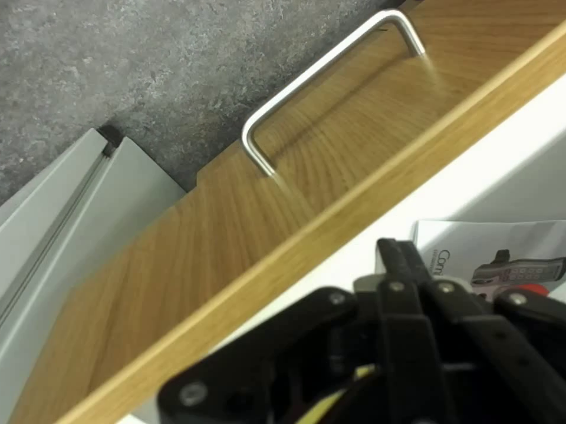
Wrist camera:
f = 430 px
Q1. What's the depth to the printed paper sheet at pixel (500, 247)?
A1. Approximately 33.3 centimeters.

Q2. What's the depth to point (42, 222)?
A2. Approximately 52.0 centimeters.

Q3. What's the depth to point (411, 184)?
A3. Approximately 17.3 centimeters.

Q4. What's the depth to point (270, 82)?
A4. Approximately 97.6 centimeters.

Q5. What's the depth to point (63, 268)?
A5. Approximately 48.5 centimeters.

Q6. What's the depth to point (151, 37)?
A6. Approximately 91.7 centimeters.

